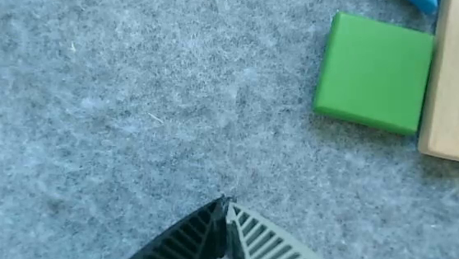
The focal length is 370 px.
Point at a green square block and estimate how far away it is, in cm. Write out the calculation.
Pixel: (376, 63)
Endpoints: (323, 61), (424, 86)
Size in the image = sqrt((424 - 323)^2 + (86 - 61)^2) = 104 px
True size ≈ 3.5 cm
Depth = focal length * true size / size in the image = 370 * 3.5 / 104 = 12.5 cm
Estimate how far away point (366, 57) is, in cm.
12.6
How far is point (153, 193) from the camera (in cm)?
13.3
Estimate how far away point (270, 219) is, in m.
0.131
